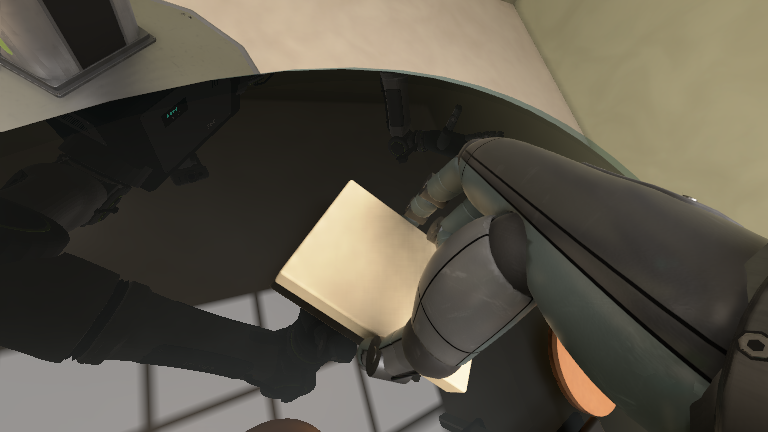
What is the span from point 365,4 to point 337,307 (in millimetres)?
1861

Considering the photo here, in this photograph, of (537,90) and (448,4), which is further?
(537,90)

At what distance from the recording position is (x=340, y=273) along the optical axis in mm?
173

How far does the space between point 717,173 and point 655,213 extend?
103.11 inches

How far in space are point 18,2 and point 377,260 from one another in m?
0.718

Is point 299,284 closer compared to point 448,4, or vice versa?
point 299,284

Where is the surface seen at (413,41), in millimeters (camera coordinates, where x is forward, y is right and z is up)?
(1638, 174, 1031)

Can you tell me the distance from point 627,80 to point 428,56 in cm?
151.4

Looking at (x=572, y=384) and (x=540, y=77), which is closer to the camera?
(x=572, y=384)

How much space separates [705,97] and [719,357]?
2.647 meters

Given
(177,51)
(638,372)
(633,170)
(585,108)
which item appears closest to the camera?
(638,372)

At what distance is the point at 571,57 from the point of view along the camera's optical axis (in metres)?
2.240

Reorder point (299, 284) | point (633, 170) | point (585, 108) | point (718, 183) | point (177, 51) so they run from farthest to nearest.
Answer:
point (585, 108), point (633, 170), point (718, 183), point (177, 51), point (299, 284)

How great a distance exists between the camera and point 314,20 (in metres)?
1.329

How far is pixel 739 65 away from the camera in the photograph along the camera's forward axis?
1.577 m

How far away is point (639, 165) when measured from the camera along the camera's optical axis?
6.614 ft

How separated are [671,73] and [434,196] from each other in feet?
8.565

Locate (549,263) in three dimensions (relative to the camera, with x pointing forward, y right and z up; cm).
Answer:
(6.8, 4.0, -1.2)

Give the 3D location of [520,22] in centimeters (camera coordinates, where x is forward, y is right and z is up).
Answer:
(247.7, 121.9, 172.8)

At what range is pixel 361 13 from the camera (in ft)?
4.947

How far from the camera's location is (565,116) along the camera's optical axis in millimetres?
2232

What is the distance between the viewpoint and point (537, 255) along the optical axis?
0.072 m

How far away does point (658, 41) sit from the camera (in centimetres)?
182.3
